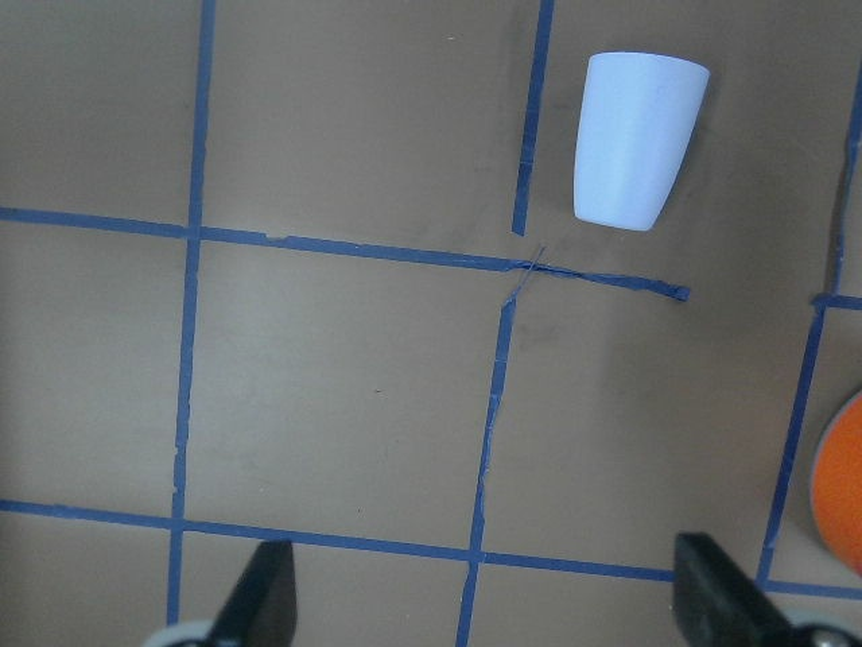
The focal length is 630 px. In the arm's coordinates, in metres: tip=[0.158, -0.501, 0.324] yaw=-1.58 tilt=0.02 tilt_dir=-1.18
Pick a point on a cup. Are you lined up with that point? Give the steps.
Cup: pixel (641, 97)
Spot straight below the gripper: (443, 360)
Offset right in the image ~ 0.126 m
Offset up in the image ~ 0.176 m
Image right, in the arm's axes = (cos(yaw), sin(yaw)) = (cos(-1.58), sin(-1.58)) = (-0.009, -1.000)
Image up, in the arm's axes = (-sin(yaw), cos(yaw)) = (1.000, -0.009)
Move = offset right * image right + offset up * image up = 0.126 * (-0.009, -1.000) + 0.176 * (1.000, -0.009) = (0.175, -0.128) m
Target = tip + move = (0.158, -0.501) + (0.175, -0.128) = (0.333, -0.629) m
Distance to move = sqrt(0.175**2 + (-0.128)**2) = 0.217 m
Lined up (within 0.02 m)? 0.217 >= 0.02, so no
